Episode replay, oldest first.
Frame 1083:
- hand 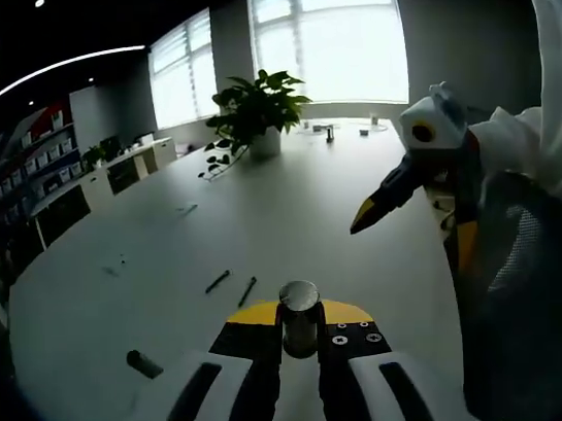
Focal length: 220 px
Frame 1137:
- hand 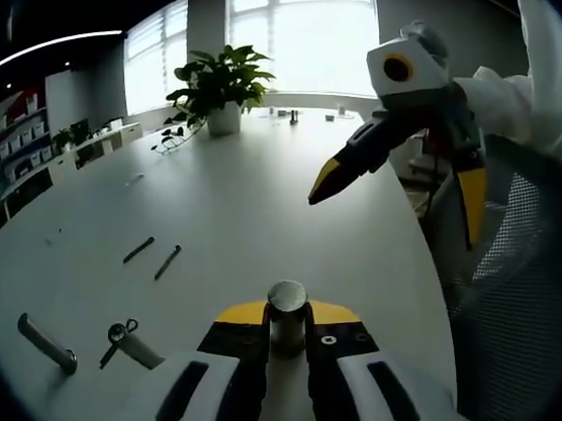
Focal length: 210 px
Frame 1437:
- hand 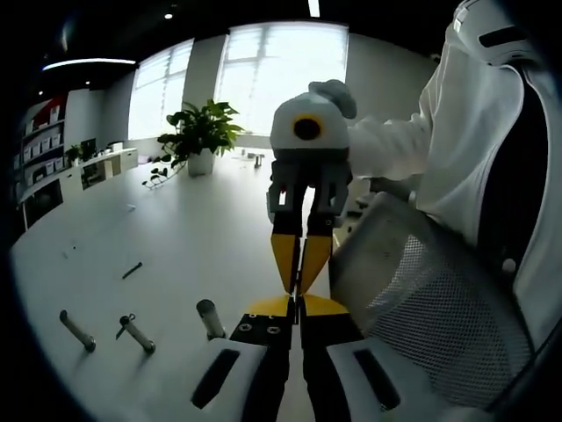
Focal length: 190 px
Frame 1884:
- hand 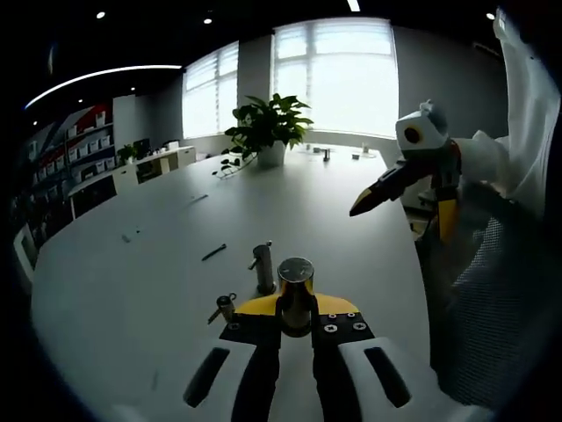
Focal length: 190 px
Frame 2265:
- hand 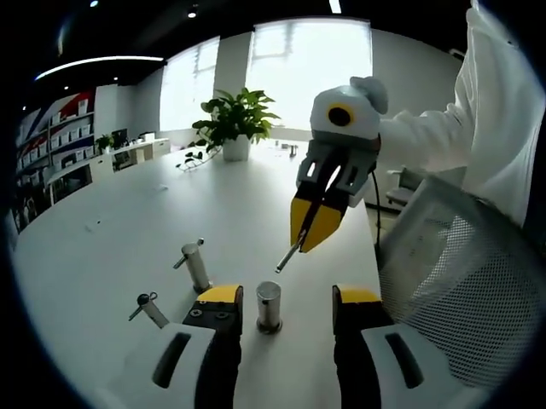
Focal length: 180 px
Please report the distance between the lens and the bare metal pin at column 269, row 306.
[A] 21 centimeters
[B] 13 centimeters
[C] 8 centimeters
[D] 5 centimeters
B
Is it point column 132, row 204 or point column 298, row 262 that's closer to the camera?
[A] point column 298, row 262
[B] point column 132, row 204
A
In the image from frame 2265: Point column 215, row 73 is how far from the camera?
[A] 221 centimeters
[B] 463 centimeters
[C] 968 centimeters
A
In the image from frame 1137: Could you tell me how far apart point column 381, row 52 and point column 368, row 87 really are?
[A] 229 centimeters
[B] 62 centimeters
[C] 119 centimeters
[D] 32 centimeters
A
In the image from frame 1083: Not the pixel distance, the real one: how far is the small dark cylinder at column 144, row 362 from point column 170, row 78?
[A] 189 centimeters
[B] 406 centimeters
B
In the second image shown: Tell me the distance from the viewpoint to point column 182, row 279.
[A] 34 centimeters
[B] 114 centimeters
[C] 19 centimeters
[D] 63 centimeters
C
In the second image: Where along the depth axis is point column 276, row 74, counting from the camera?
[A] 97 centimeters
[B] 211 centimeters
B
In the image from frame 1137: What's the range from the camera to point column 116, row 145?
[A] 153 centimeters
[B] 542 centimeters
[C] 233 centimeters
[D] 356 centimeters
C
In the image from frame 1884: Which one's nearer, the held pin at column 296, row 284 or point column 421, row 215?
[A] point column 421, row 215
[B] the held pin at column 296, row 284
B
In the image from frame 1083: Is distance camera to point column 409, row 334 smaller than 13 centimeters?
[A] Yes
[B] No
B
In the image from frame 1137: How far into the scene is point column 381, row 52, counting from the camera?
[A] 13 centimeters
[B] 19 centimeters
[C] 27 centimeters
A
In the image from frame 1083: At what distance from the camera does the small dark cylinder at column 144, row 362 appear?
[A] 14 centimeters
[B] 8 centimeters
A
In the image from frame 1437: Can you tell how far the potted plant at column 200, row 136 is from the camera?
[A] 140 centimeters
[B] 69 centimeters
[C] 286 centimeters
B
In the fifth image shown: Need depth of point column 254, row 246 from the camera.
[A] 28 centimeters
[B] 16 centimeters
A
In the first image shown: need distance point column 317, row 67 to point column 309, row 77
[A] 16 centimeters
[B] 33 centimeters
A
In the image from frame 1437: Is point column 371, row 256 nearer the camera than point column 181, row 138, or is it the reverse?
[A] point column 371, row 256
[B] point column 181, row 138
A
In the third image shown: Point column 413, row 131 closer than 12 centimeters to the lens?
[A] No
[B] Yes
A
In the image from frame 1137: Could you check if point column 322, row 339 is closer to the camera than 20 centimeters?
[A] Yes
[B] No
A
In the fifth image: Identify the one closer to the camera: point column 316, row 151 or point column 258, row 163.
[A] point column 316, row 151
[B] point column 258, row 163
A
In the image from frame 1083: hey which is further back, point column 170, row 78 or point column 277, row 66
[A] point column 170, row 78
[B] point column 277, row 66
A
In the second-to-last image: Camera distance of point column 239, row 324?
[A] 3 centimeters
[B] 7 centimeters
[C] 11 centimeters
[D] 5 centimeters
B
